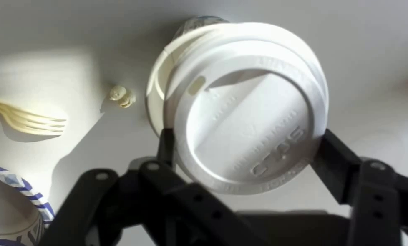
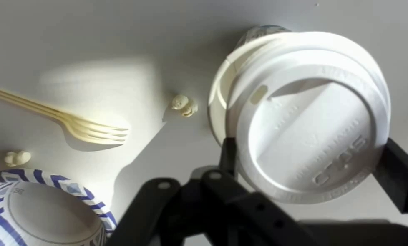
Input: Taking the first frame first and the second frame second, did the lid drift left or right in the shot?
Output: Right.
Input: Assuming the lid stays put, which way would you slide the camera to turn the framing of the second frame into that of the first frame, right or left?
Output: Right.
